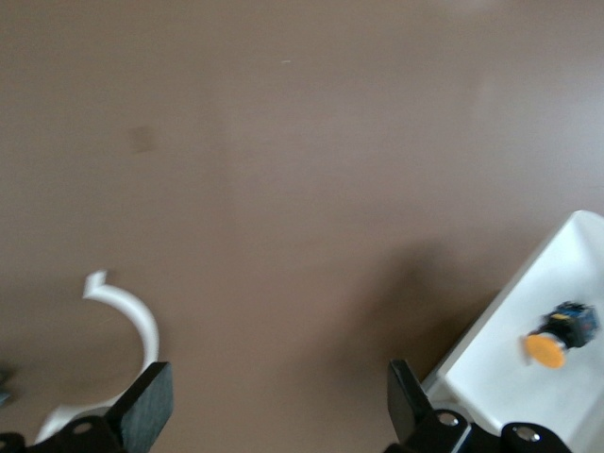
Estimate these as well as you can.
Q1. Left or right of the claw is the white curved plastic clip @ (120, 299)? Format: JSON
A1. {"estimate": "left"}

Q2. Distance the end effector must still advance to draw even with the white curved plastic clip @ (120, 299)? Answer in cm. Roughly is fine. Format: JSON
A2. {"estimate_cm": 28}

